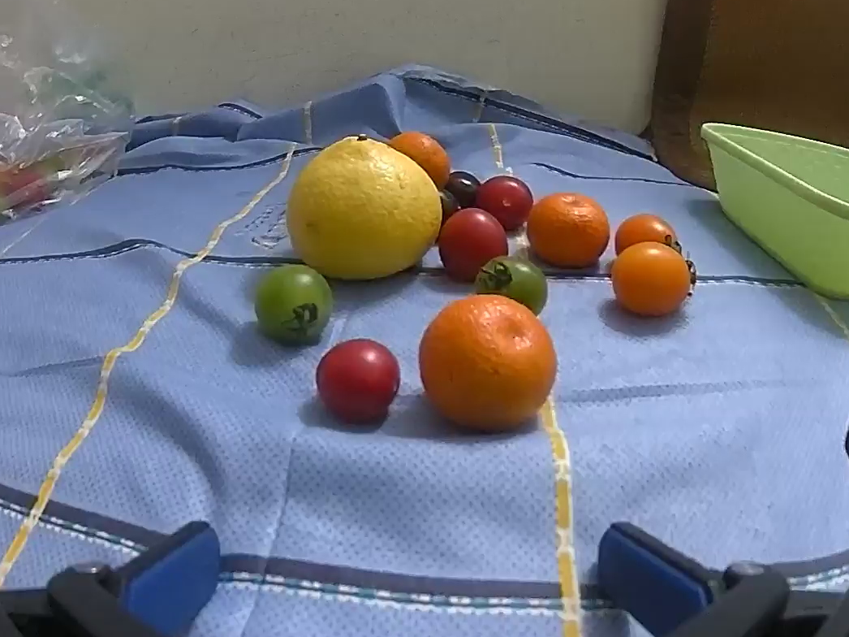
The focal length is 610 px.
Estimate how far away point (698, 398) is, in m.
0.20
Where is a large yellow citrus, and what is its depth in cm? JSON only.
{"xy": [364, 210], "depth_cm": 23.2}
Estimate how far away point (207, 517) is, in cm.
16.0
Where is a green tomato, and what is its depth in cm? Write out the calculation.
Location: (294, 304)
Edges: (293, 266), (293, 346)
Apparent size = 346 - 266 = 80 px
Physical size: about 3.0 cm
Depth = focal length * physical size / apparent size = 610 * 3.0 / 80 = 22.9 cm
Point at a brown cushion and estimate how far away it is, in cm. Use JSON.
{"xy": [801, 28], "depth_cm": 39.1}
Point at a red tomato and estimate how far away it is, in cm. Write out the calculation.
Location: (359, 381)
Edges: (358, 339), (358, 426)
Apparent size = 426 - 339 = 87 px
Physical size: about 2.7 cm
Depth = focal length * physical size / apparent size = 610 * 2.7 / 87 = 18.9 cm
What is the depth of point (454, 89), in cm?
46.2
